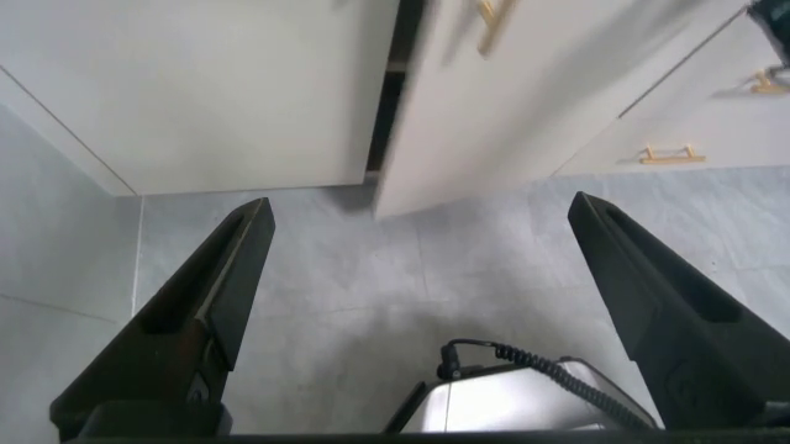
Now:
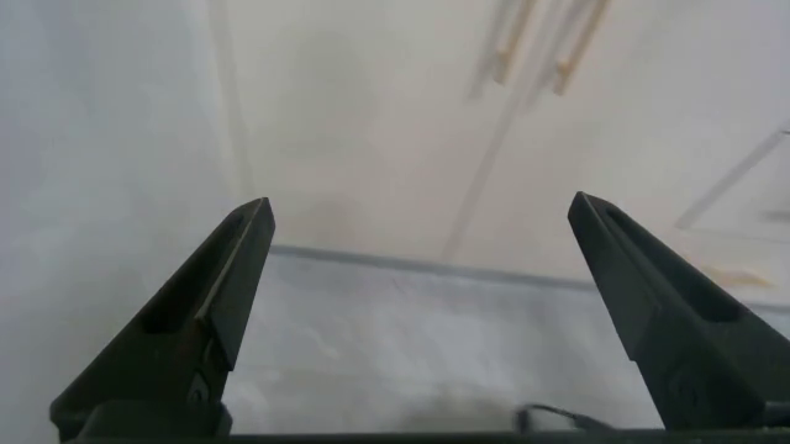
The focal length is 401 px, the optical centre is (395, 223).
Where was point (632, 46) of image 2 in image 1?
out of view
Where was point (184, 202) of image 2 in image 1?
out of view
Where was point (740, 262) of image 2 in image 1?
[684, 141]
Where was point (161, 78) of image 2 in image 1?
out of view
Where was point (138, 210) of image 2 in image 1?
out of view
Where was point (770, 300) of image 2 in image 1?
[710, 167]
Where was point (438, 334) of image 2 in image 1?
[369, 255]
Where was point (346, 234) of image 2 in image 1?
[238, 173]
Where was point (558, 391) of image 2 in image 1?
[495, 292]
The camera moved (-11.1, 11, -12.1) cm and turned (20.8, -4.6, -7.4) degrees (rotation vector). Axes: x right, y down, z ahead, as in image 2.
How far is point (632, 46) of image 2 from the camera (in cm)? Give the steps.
In image 1: out of view, so can't triangulate
Estimated depth ≈ 49.6 cm
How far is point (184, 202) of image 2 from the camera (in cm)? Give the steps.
In image 1: out of view, so can't triangulate
Estimated depth ≈ 53.8 cm
